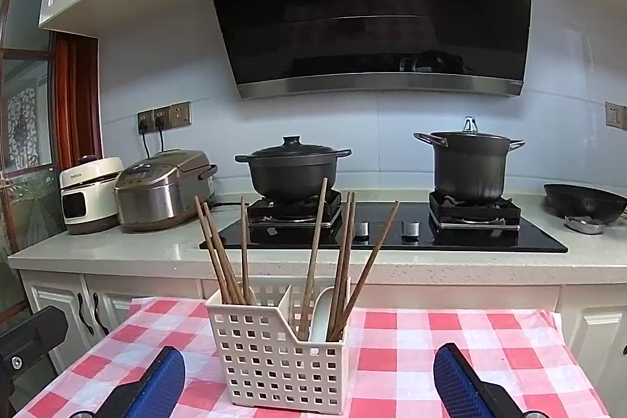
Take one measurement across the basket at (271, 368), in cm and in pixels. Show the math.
Actual size ≈ 15.9 cm
Edge pixels: (273, 407), (280, 277)
Size in pixels = √((280 − 273)² + (407 − 277)²) = 130 px
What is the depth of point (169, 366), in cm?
10.7
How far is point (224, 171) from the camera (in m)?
1.22
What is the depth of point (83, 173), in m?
0.94
